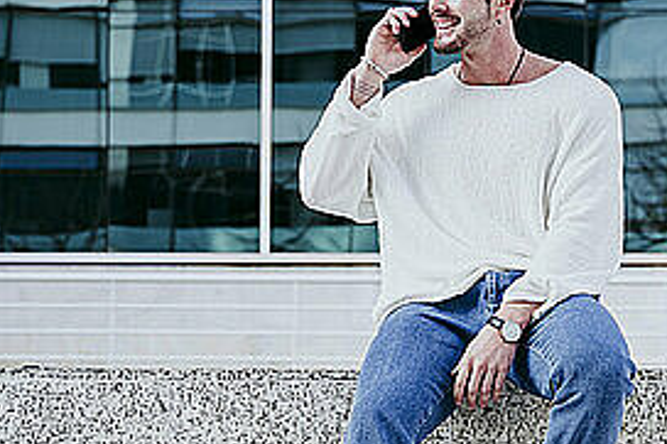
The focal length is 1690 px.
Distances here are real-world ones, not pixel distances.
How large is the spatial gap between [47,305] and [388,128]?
182 inches

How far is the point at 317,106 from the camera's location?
7.38 m

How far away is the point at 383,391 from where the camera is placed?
2540 mm

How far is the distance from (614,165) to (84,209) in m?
4.96

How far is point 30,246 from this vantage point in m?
7.45

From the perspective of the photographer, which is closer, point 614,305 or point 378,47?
point 378,47

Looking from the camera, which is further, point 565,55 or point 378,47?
point 565,55

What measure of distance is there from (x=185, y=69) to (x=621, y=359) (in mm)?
5162

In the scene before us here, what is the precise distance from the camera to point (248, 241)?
7.35 m

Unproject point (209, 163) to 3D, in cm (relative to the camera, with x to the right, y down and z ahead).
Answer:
(-54, -25, 741)

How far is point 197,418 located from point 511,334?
2.03 feet

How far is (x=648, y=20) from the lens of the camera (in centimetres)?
736

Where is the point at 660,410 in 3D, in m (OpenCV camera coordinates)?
(0.55, 0.32, 2.82)

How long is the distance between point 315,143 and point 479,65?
12.0 inches

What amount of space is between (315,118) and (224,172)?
1.51 ft

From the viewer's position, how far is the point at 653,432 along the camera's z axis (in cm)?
282

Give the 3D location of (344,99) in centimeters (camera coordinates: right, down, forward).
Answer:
(2, -20, 279)

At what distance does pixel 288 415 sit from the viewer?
2875mm

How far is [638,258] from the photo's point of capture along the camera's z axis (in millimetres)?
7178

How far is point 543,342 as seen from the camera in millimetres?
2599

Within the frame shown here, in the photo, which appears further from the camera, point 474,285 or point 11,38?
point 11,38
